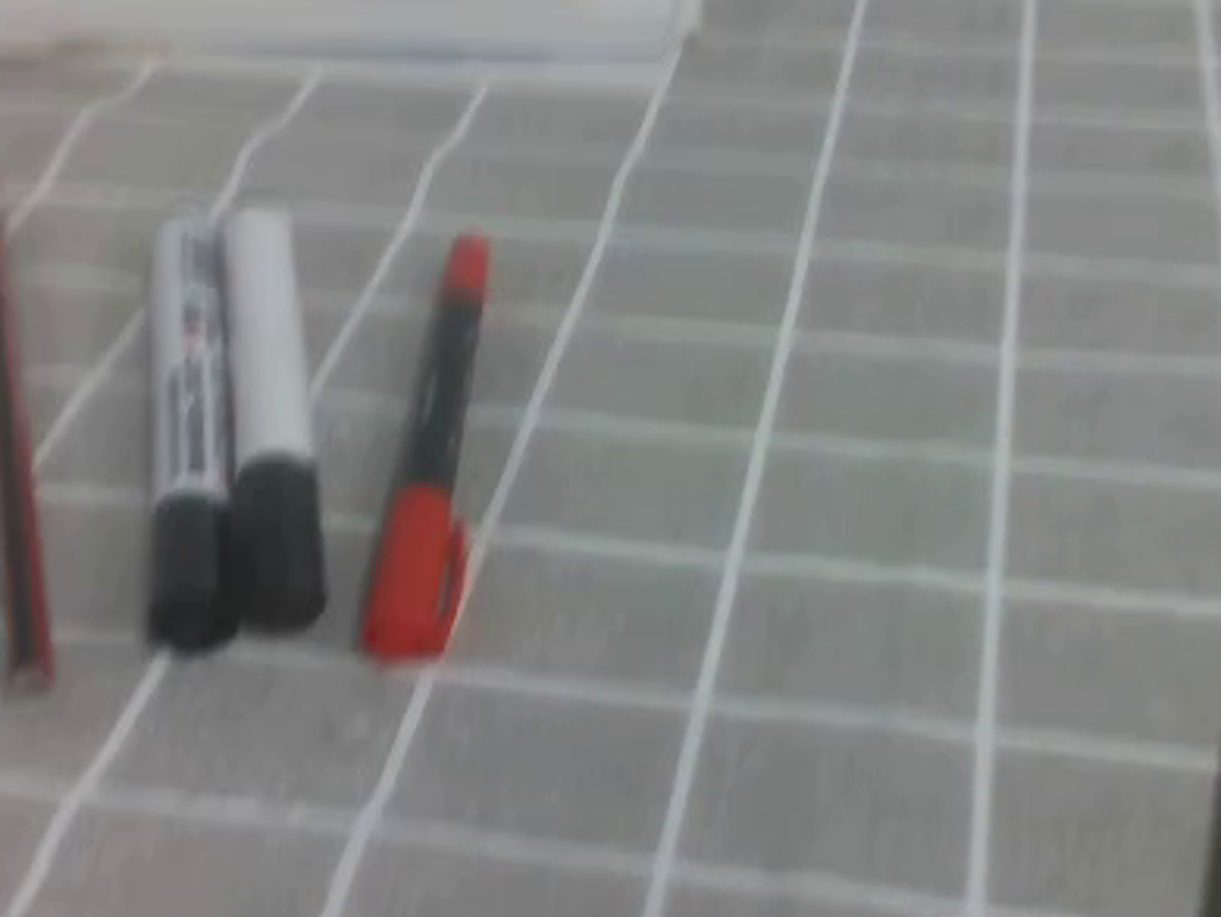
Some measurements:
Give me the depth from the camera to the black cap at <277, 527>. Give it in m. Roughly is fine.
Roughly 0.35 m from the viewpoint.

